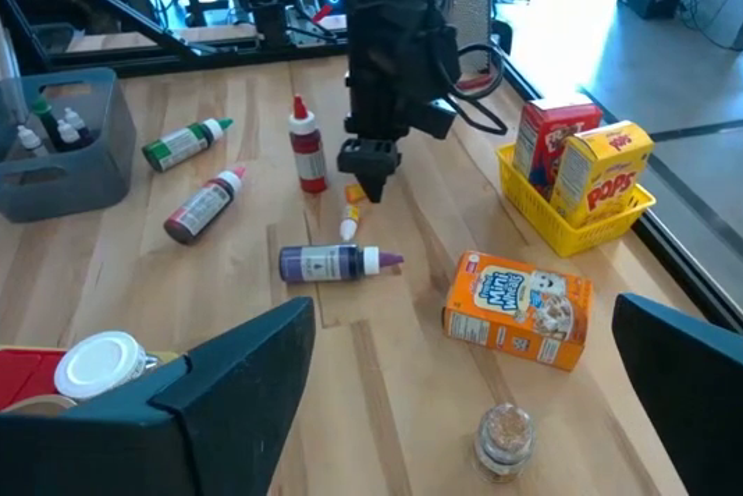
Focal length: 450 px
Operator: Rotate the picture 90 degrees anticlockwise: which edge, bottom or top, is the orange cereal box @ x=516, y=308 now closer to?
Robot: top
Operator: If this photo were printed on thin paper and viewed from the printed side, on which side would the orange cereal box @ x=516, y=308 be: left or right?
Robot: right
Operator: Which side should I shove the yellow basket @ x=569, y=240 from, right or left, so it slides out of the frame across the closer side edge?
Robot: left
